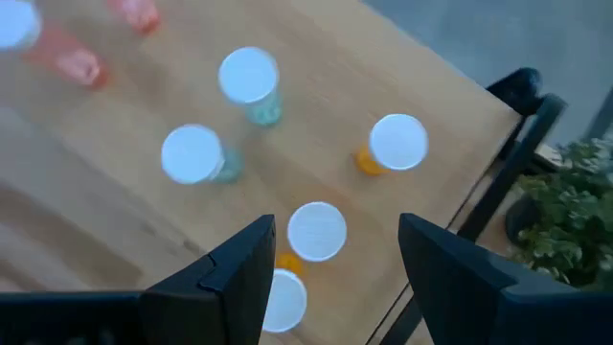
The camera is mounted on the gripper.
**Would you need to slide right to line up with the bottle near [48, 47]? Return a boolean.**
false

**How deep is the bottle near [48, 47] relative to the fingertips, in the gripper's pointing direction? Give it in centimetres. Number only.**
8.6

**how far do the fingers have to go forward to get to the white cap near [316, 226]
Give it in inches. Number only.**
1.1

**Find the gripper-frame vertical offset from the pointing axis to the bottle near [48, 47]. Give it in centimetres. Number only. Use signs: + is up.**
6.1

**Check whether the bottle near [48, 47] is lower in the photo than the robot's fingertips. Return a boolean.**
false

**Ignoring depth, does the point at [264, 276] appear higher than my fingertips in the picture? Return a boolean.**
false

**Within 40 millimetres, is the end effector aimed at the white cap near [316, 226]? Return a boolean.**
true

